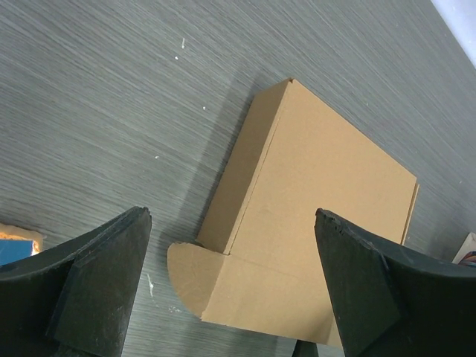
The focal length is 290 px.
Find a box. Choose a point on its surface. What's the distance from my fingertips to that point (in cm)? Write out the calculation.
Where the fingertips would meet: at (232, 215), depth ~ 14.9 cm
Box: at (300, 160), depth ~ 29.5 cm
Forward = object depth - fingertip depth = 29.5 - 14.9 = 14.6 cm
Right of the fingertips ~ 6.5 cm
Down from the fingertips ~ -3.8 cm
Straight-line distance = sqrt(forward**2 + right**2 + down**2) = sqrt(14.6**2 + 6.5**2 + (-3.8)**2) = 16.4 cm
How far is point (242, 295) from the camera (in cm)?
26.3
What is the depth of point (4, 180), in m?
0.224
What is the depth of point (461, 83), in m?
0.596
